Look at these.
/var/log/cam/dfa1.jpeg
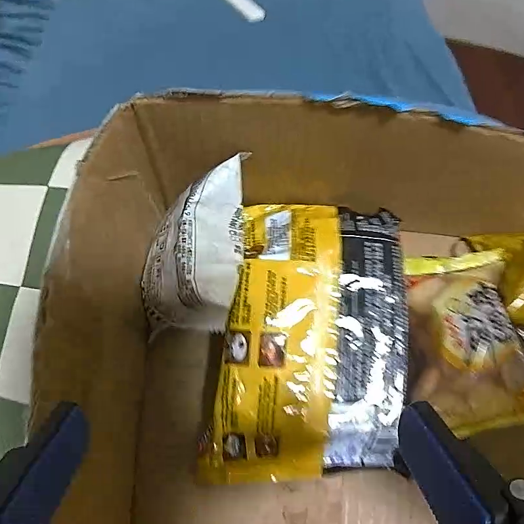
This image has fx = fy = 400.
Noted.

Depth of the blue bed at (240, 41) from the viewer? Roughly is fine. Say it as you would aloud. Seven hundred fifty-eight millimetres.
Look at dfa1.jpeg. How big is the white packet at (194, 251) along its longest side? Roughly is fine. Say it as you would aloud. Seventy-three millimetres.
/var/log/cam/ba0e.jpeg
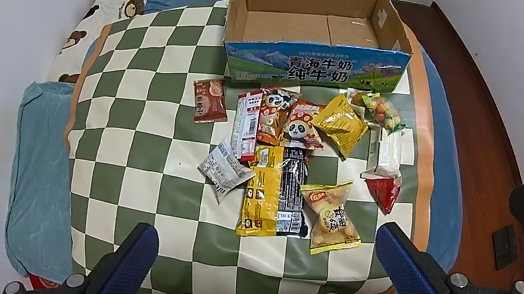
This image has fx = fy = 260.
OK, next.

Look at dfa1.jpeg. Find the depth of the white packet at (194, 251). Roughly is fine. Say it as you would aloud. One hundred eighty-three millimetres.
